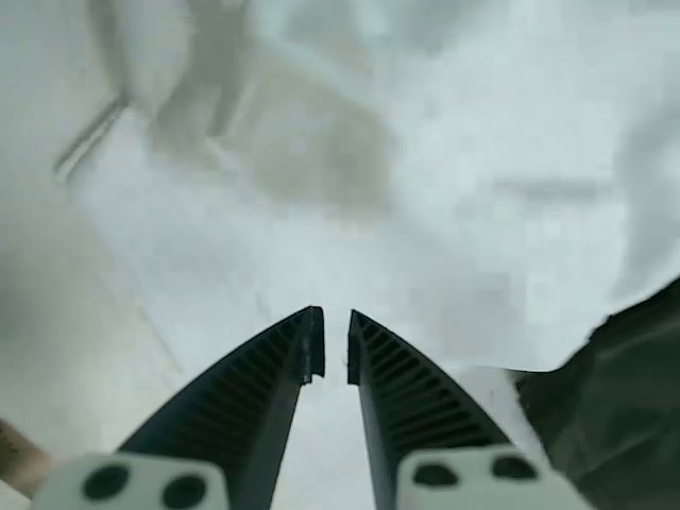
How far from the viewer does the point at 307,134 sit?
0.486ft

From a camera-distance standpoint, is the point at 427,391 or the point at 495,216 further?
the point at 495,216

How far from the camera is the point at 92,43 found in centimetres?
13.4

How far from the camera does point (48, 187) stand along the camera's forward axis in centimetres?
14.3

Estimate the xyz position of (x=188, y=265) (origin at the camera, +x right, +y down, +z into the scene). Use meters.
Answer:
(-0.052, 0.003, 0.154)

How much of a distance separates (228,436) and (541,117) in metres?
0.13

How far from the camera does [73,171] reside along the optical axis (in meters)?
0.14

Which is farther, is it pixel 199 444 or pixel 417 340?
pixel 417 340

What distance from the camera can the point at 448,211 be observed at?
0.16 m

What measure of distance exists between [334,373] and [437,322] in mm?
41

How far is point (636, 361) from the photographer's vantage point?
16.9 cm

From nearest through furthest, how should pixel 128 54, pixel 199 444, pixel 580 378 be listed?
pixel 199 444
pixel 128 54
pixel 580 378

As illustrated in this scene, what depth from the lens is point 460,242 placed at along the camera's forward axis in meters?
0.17

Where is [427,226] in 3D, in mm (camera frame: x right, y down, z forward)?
(26, -10, 162)

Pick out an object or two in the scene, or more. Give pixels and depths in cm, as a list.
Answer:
- white shirt [425,191]: 15.8 cm

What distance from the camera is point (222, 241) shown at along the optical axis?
0.15 metres

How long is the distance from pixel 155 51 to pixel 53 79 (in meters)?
0.03

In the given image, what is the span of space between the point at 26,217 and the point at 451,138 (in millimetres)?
133
